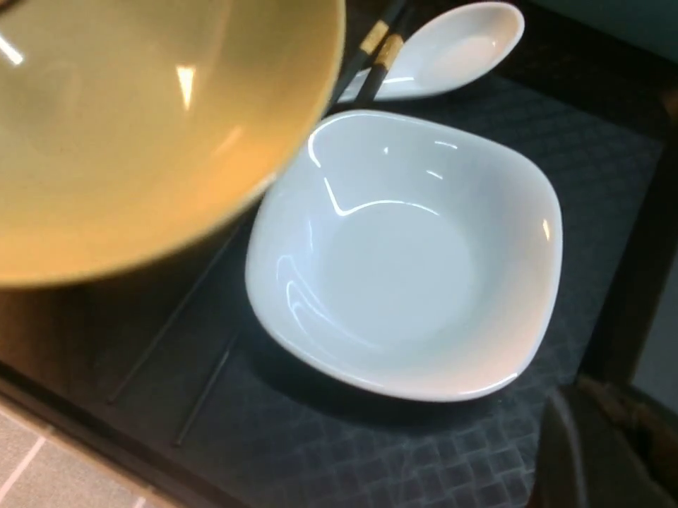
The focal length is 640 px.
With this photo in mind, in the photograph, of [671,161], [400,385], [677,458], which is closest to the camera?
[677,458]

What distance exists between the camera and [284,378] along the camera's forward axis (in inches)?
11.42

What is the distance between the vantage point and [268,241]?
28.6cm

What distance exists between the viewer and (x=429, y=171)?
0.320 m

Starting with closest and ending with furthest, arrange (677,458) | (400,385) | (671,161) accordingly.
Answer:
1. (677,458)
2. (400,385)
3. (671,161)

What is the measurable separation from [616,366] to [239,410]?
0.166m

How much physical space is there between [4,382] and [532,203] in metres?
0.250

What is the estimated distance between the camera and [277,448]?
0.908ft

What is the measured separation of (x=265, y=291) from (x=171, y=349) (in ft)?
0.183

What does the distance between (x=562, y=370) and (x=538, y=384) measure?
1.4 centimetres

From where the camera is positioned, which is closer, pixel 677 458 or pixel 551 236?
pixel 677 458

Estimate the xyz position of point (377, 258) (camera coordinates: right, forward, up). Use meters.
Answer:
(0.019, 0.313, -0.002)

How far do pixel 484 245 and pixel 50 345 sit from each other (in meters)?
0.207

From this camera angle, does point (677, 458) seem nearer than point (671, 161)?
Yes

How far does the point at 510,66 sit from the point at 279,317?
213 millimetres

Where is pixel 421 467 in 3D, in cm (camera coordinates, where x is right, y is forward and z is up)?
(3.6, 27.5, -9.2)

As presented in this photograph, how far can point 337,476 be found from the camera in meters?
0.272

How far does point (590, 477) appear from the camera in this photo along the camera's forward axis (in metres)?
0.081

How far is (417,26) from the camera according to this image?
15.13 inches

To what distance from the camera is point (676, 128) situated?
35.7 centimetres

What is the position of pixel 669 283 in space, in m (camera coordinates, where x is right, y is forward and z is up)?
(0.147, 0.283, -0.013)

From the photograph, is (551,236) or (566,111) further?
(566,111)

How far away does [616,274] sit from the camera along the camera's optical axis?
319 millimetres
